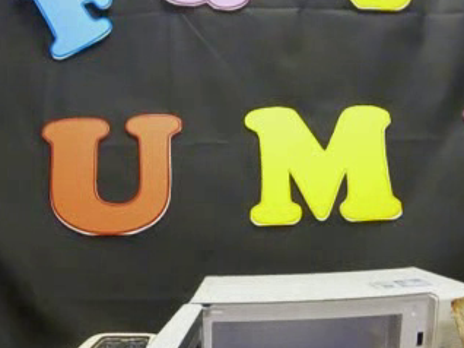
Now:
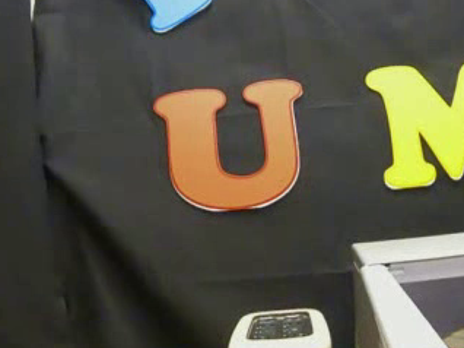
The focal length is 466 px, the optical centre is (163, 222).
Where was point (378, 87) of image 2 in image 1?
[256, 126]
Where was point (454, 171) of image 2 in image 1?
[320, 212]
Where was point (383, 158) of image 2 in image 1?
[251, 195]
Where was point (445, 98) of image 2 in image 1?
[321, 141]
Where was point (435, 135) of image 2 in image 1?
[306, 176]
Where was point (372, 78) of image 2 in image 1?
[252, 117]
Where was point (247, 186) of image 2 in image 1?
[119, 213]
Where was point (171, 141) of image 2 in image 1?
[54, 165]
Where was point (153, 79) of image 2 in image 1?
[46, 104]
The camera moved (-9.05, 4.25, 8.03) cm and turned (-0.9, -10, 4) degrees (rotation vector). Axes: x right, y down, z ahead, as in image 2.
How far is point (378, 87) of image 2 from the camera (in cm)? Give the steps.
Same point in image 1: (256, 126)
Lens distortion: too large to triangulate
Estimated depth: about 85.7 cm
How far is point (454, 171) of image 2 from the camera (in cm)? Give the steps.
Same point in image 1: (320, 212)
Lens distortion: too large to triangulate
Estimated depth: about 81.1 cm
